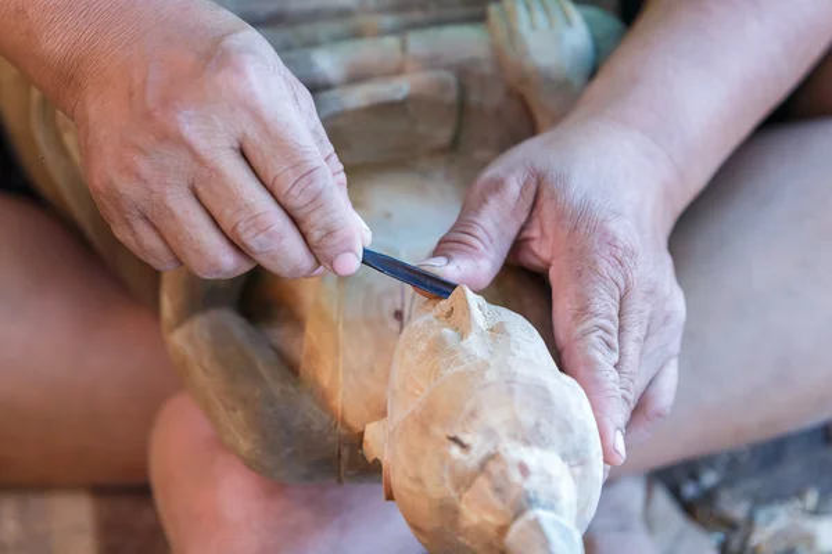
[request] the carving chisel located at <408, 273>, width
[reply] 7 millimeters
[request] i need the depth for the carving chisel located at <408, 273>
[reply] 559 millimeters
